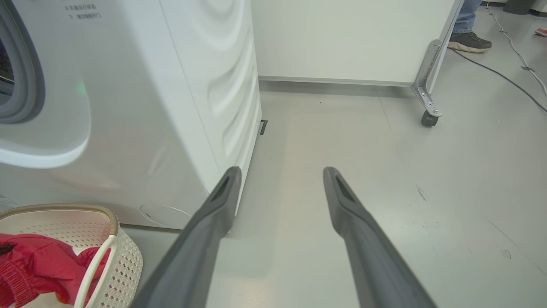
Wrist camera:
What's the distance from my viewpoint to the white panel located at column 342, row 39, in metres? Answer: 0.693 metres
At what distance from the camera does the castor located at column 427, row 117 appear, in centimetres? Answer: 68.6 centimetres
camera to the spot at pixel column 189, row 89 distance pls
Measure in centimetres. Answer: 25.9 centimetres
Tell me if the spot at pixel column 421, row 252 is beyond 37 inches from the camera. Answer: Nope
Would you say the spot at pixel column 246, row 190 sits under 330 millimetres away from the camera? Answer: Nope
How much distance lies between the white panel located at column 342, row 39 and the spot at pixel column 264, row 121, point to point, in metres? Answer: 0.378 metres
